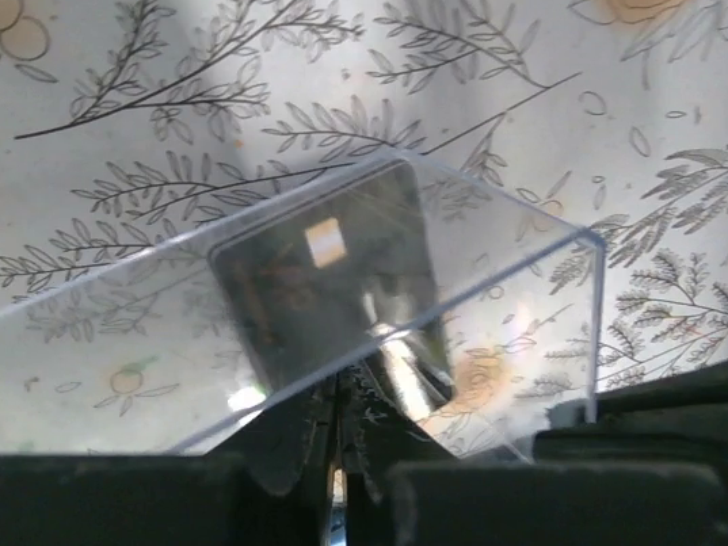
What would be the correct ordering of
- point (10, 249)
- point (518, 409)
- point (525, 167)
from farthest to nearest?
point (518, 409), point (525, 167), point (10, 249)

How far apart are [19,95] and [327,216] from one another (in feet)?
0.241

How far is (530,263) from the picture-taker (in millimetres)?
189

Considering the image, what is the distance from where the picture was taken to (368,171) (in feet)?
0.496

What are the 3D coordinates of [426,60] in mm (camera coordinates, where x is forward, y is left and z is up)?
(143, -15, 51)

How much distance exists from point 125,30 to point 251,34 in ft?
0.084

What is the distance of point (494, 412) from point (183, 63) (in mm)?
161

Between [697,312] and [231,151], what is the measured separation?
0.196 m

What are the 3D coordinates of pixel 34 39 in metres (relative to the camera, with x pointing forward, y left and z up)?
(0.111, 0.064, 0.045)

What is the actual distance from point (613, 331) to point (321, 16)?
158 mm

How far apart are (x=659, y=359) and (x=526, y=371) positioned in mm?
67

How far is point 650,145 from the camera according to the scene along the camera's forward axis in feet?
0.598

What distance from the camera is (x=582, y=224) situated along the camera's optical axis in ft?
0.617

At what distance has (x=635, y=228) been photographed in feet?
0.649

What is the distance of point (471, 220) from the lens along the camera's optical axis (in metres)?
0.170

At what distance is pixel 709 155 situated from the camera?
0.636ft

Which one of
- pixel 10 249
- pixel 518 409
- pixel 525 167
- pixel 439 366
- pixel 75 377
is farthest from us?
pixel 518 409

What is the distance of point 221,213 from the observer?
0.142 m

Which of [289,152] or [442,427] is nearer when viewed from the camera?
[289,152]

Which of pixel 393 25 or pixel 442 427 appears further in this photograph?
pixel 442 427

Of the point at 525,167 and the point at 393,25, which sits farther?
the point at 525,167

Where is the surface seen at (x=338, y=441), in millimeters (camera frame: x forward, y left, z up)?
(92, 4, -27)

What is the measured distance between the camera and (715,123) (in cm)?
18.8
